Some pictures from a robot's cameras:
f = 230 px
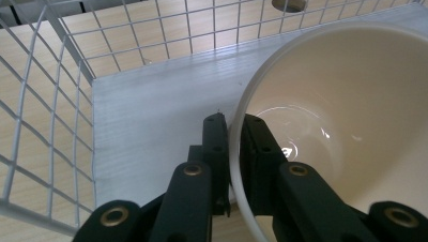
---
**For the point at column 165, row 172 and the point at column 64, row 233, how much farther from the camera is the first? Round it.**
5 cm

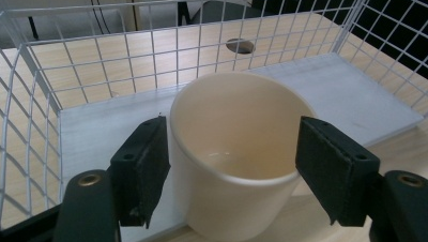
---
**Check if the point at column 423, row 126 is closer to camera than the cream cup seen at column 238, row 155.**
no

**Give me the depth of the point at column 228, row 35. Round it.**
41 cm

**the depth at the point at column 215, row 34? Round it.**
40 cm

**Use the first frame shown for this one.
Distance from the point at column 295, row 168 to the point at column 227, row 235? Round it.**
11 cm

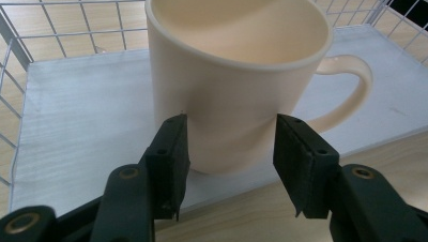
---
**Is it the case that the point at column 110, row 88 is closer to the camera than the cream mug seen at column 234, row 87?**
no

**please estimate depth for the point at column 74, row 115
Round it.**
16 cm

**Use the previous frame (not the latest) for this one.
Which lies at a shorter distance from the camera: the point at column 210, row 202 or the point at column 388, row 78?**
the point at column 210, row 202

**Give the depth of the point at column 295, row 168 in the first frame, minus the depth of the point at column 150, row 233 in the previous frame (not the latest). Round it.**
-9 cm

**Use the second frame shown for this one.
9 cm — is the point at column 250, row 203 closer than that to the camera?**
no

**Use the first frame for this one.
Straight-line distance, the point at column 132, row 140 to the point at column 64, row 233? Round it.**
8 cm

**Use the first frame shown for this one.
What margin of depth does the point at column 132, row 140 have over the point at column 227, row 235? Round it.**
3 cm

